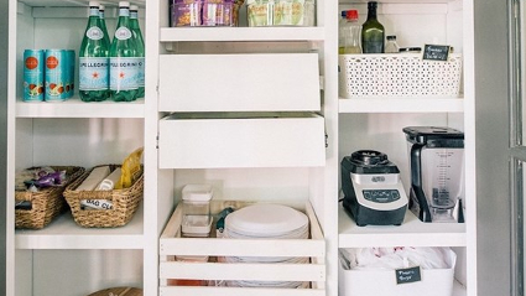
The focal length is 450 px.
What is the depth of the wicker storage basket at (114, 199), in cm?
137.1
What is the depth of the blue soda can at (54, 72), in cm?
139.9
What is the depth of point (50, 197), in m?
1.36
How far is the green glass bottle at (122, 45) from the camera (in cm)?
140.2
